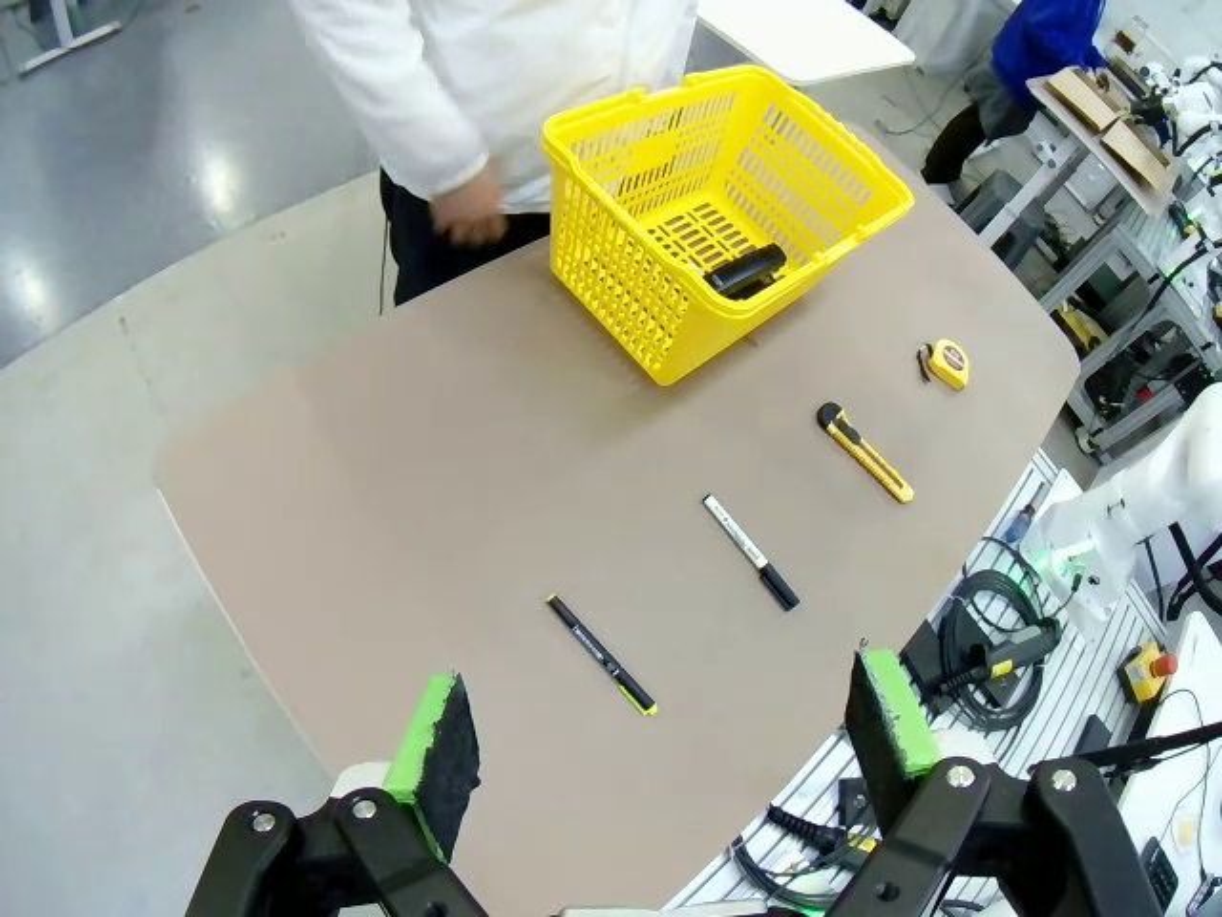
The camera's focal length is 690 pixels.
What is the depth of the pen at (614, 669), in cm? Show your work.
True size ≈ 13.4 cm
Endpoints: (551, 596), (652, 713)
Size in pixels = sqrt((652 - 551)^2 + (713 - 596)^2) = 155 px
Distance = focal length * true size / size in pixels = 690 * 13.4 / 155 = 59.7 cm
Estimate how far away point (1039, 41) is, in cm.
162.5
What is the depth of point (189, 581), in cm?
130.1
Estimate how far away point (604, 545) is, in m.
0.627
